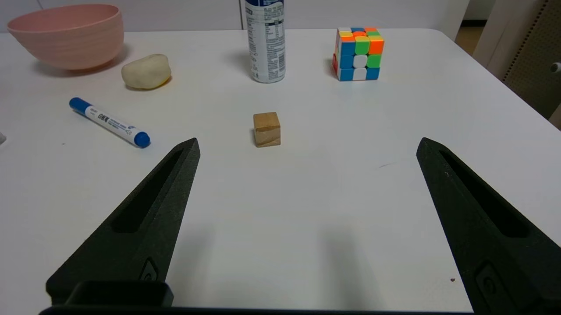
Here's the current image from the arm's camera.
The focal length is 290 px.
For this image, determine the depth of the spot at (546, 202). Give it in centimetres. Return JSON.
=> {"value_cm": 23}
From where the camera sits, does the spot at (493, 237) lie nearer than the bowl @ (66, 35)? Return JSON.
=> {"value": true}
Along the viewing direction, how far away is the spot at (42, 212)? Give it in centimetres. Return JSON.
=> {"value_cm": 24}
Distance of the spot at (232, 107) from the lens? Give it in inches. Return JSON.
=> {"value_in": 14}
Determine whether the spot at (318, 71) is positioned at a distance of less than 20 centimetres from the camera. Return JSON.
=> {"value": false}
